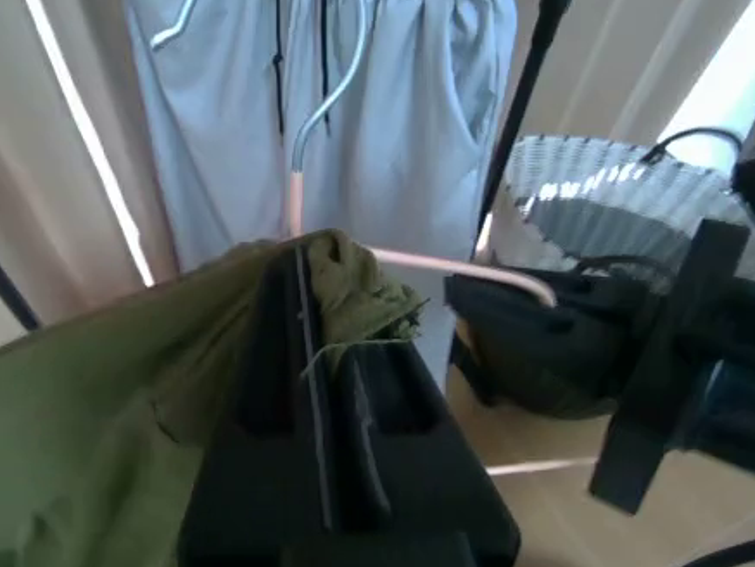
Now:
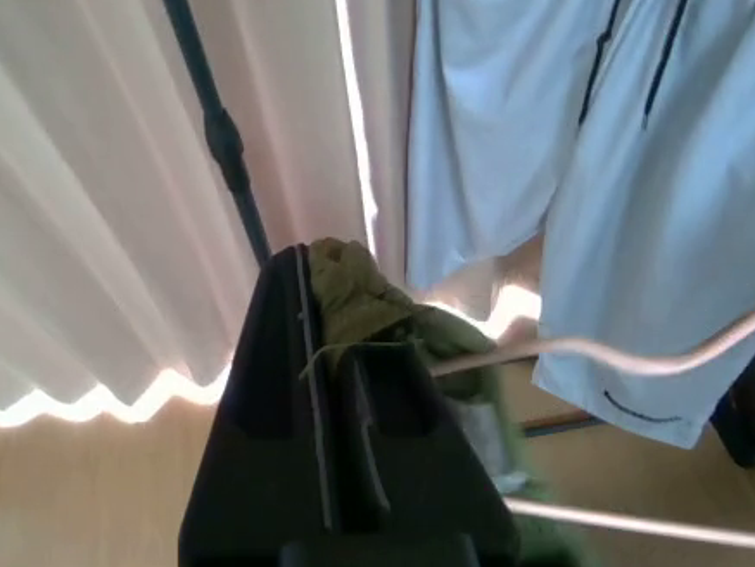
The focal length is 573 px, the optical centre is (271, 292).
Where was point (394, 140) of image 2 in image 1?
[137, 163]
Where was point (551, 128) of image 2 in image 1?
[264, 140]
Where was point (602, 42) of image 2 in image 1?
[277, 62]
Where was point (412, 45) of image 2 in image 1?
[131, 71]
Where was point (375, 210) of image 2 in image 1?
[137, 231]
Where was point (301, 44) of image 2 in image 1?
[17, 75]
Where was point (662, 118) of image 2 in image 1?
[340, 127]
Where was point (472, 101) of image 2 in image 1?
[194, 118]
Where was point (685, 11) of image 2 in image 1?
[327, 35]
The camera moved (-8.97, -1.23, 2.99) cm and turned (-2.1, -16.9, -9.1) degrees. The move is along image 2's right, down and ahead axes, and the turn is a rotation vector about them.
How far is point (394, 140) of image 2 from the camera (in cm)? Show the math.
In image 1: (137, 163)
Lens distortion: small
With the camera's turn undone = (137, 163) rotated by (2.1, 16.9, 9.1) degrees = (331, 137)
Parallax in x = 331 − 394 = -63 px
Pixels from centre = 331 − 271 = 60 px
Depth = (focal length × move right − pixels from centre × move ahead) ÷ parallax = (573 × (-8.97) − 60 × 2.99) ÷ (-63) = (-5139.81 − 179.4) ÷ (-63) = -5319.21 ÷ (-63) = 84.4 cm
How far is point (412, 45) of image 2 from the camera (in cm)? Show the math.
In image 1: (131, 71)
Lens distortion: small
With the camera's turn undone = (131, 71) rotated by (2.1, 16.9, 9.1) degrees = (339, 45)
Parallax in x = 339 − 412 = -73 px
Pixels from centre = 339 − 271 = 68 px
Depth = (focal length × move right − pixels from centre × move ahead) ÷ parallax = (573 × (-8.97) − 68 × 2.99) ÷ (-73) = (-5139.81 − 203.32) ÷ (-73) = -5343.13 ÷ (-73) = 73.2 cm
